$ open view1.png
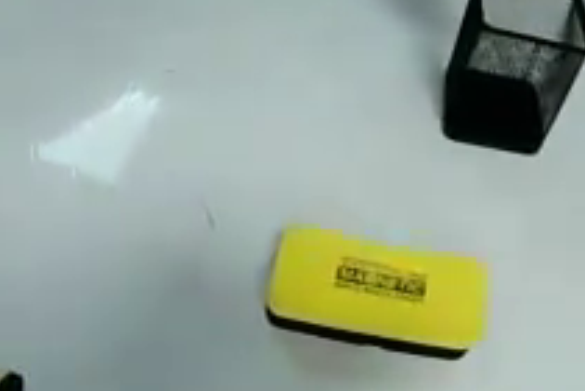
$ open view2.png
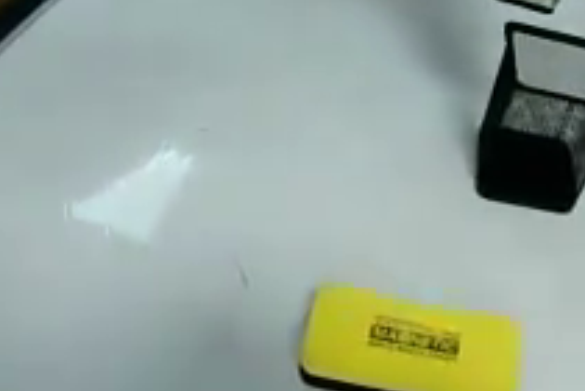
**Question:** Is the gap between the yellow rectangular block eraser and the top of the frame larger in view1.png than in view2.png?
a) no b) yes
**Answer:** a

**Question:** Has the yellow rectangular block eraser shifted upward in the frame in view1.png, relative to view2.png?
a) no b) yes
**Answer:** b

